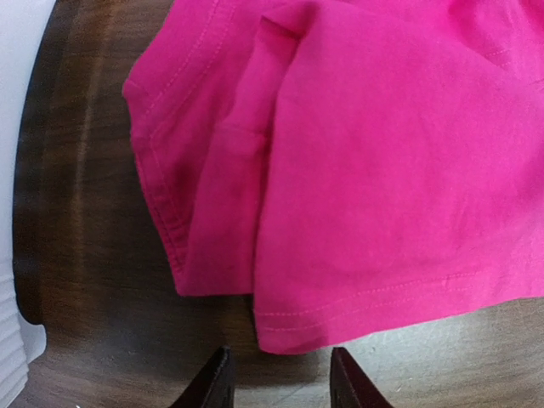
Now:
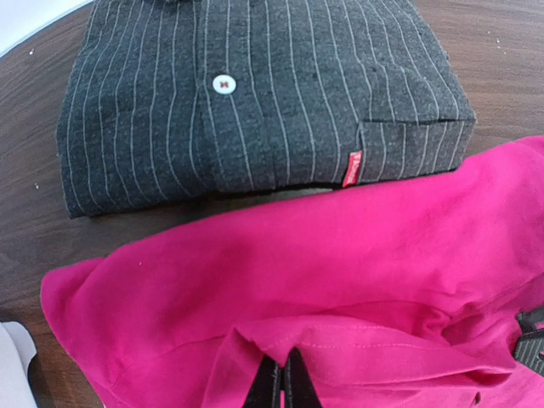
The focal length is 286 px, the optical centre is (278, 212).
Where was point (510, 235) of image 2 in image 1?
out of view
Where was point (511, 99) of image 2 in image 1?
out of view
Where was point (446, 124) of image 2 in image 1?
out of view
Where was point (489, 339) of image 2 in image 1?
out of view
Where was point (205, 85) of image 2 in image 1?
out of view
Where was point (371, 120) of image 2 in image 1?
out of view
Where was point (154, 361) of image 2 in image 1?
out of view
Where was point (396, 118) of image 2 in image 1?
out of view
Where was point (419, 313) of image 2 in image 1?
out of view
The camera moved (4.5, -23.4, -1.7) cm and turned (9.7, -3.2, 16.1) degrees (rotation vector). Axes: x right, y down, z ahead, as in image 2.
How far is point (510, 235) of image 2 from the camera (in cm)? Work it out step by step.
In image 1: out of view, so can't triangulate
Estimated depth ≈ 13.8 cm
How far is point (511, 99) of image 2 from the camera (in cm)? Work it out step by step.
In image 1: out of view, so can't triangulate
Estimated depth ≈ 16.5 cm
